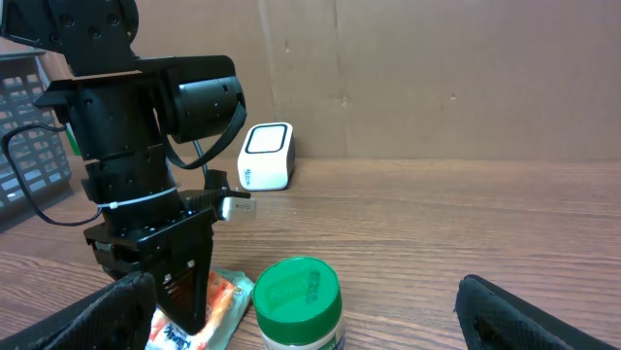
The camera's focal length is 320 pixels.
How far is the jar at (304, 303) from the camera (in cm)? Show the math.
True span ≈ 6.4 cm
Edge pixels: (253, 303), (342, 303)
Apparent span = 342 - 253 = 89 px
Depth = focal length × true span / apparent span = 320 × 6.4 / 89 = 23.0 cm
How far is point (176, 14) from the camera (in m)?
0.643
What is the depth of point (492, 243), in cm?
36.8
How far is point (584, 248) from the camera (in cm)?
34.4
